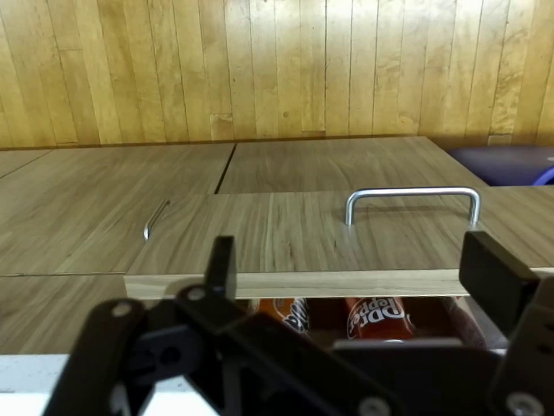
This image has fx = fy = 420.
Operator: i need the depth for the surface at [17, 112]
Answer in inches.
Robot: 41.5 in.
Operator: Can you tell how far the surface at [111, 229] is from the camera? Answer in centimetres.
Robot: 56.2 cm.
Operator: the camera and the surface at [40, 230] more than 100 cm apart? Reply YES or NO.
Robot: NO.
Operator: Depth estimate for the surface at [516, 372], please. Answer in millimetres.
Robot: 79 mm.
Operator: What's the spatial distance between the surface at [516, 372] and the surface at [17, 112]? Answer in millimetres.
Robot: 1229 mm.
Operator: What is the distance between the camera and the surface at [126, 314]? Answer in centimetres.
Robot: 10.5 cm.
